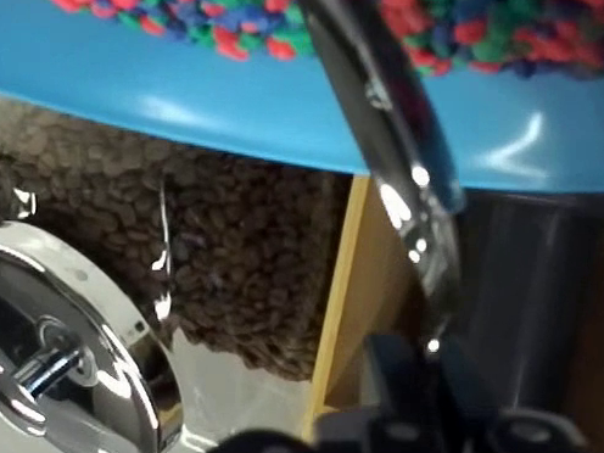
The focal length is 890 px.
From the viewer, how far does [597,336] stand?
1.453 feet

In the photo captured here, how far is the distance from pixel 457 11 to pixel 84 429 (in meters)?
0.285

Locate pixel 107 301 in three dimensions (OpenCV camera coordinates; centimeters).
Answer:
(-7.6, 2.9, 34.5)

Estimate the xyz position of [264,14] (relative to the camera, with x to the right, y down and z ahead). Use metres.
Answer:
(-0.008, -0.045, 0.195)

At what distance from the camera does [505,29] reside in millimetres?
173

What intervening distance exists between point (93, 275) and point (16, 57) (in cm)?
14.8

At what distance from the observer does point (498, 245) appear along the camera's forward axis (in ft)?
1.307

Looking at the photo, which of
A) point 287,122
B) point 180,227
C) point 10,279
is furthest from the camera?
point 10,279

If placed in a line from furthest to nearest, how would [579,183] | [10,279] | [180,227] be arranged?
[10,279] → [180,227] → [579,183]

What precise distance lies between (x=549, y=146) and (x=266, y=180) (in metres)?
0.197

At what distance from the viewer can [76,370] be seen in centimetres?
38.9

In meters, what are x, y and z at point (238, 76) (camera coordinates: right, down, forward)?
(-0.016, -0.037, 0.227)

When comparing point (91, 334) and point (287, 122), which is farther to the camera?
point (91, 334)

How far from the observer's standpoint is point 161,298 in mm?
356

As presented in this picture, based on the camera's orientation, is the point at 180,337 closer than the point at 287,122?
No

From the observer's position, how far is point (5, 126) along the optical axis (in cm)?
39.4

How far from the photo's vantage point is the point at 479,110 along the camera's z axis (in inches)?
8.03

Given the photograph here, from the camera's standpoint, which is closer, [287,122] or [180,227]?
[287,122]

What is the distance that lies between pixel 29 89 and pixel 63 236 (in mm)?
154

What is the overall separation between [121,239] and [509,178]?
0.192 m

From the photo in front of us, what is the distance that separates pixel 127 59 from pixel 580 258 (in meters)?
0.244

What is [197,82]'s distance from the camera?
8.99 inches

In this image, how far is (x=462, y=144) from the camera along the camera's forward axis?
210 millimetres
